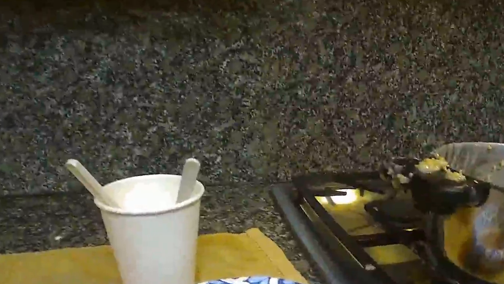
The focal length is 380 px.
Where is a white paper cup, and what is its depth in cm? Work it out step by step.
Pixel: (151, 233)
Endpoints: (113, 248), (198, 219)
Size in pixels = sqrt((198 - 113)**2 + (248 - 219)**2) = 90 px
Real size ~ 7.2 cm
Distance from the camera = focal length * real size / size in pixels = 380 * 7.2 / 90 = 30.4 cm
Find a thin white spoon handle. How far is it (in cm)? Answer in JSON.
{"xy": [73, 167], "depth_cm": 26.9}
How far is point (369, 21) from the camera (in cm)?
63.8
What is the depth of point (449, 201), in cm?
25.0
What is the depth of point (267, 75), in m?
0.632
